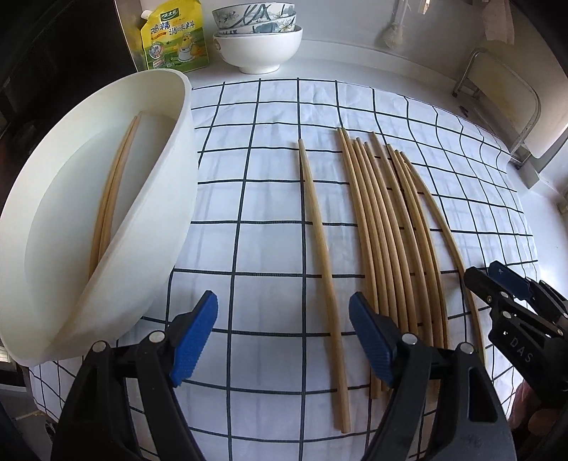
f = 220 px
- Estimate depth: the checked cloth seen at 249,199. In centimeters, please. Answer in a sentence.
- The checked cloth seen at 249,199 appears at a camera distance of 16.6 cm.
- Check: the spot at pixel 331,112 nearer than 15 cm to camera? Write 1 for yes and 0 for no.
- 0
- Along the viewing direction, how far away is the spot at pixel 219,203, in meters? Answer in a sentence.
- From the viewpoint of this photo, the spot at pixel 219,203 is 0.165 m away.
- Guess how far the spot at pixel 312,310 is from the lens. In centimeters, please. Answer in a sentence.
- The spot at pixel 312,310 appears at a camera distance of 13.3 cm.
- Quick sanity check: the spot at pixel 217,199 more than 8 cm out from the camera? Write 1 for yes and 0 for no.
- 1
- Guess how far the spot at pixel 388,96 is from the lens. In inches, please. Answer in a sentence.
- The range from the camera to the spot at pixel 388,96 is 8.1 in.
